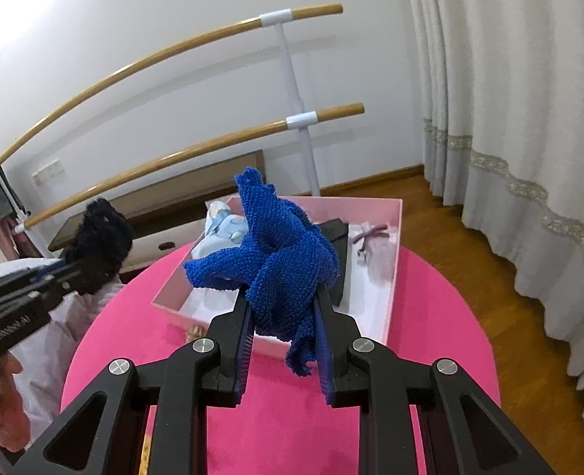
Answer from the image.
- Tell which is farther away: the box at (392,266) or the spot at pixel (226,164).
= spot at pixel (226,164)
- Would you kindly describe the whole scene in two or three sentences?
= Black gripper fingers at the bottom of the view are by a crumpled bright blue cloth, in front of an open pink and white box with several items inside. The box sits on a pink table, and another black gripper with something dark and fuzzy is at the left. Behind are wooden rails, a pale wall, a wooden floor and a light curtain.
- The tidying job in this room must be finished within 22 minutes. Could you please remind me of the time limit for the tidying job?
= 22 minutes
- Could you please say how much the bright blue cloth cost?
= The photo can't show its price.
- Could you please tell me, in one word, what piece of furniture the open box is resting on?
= Table
